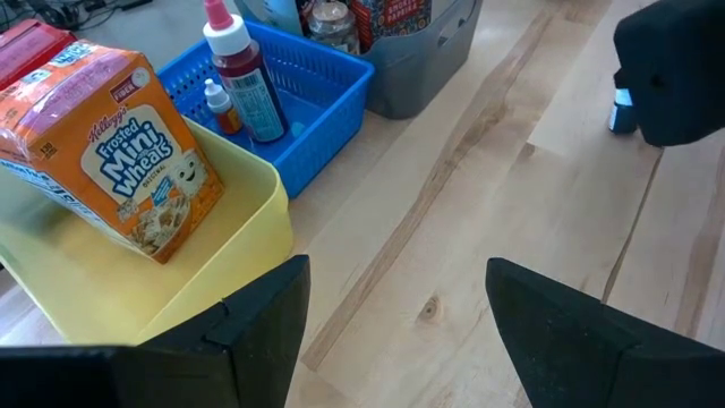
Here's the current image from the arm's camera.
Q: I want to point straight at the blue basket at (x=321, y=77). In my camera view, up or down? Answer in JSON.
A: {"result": "up"}
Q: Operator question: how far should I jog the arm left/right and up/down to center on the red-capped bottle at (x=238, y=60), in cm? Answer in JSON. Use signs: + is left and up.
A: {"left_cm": 9.7, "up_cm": 6.4}
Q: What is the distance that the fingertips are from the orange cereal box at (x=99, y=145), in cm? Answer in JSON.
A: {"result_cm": 17.0}
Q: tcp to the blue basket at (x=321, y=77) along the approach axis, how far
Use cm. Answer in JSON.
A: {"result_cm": 21.9}
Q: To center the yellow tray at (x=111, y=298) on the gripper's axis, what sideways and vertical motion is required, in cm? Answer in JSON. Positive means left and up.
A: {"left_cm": 18.2, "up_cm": -8.6}
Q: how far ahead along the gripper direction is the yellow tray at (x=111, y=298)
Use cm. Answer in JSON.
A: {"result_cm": 11.2}
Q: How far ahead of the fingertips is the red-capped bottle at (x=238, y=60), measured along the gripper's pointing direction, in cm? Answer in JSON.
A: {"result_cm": 16.9}
